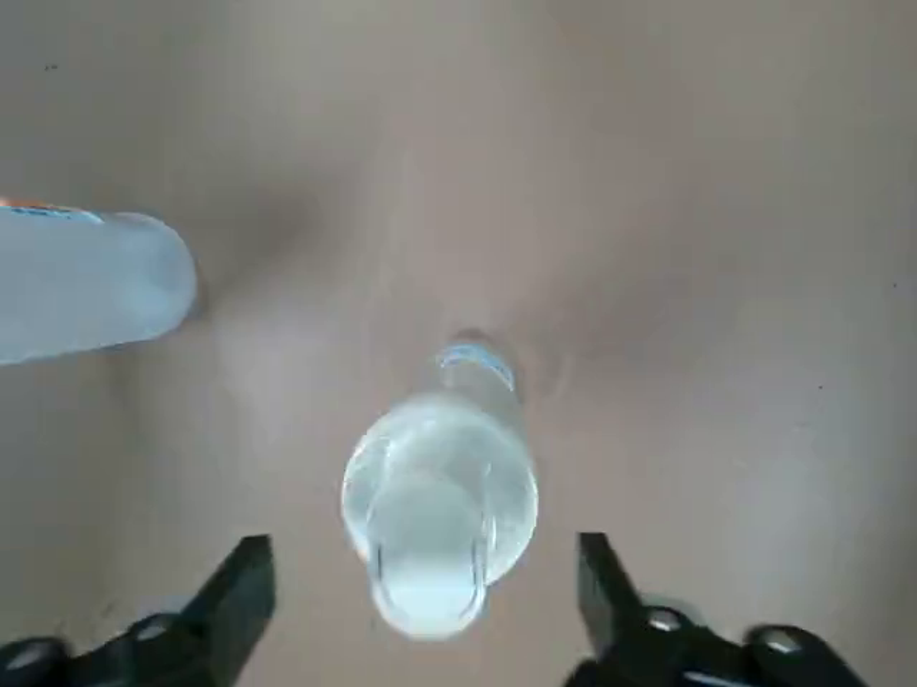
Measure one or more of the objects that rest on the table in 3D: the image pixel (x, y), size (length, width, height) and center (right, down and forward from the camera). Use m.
- white plastic bottle: [440, 495]; [0.069, 0.052, 0.242]; [-0.001, 0.042, 0.270] m

